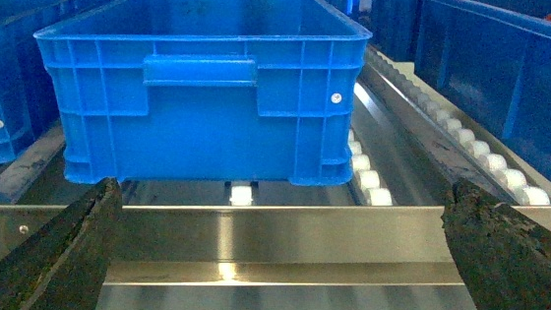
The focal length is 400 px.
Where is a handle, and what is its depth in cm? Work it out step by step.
Position in the image: (164, 70)
Endpoints: (144, 70), (256, 70)
Span in pixels = 256 − 144 = 112 px
Physical span ≈ 10.2 cm
Depth = focal length × physical span / span in pixels = 400 × 10.2 / 112 = 36.4 cm
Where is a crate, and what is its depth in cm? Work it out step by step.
Position in the image: (191, 85)
Endpoints: (54, 85), (352, 88)
Span in pixels = √((352 − 54)² + (88 − 85)²) = 298 px
Physical span ≈ 29.2 cm
Depth = focal length × physical span / span in pixels = 400 × 29.2 / 298 = 39.2 cm
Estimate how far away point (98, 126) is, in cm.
40.0
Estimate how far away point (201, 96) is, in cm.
38.3
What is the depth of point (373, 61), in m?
0.852
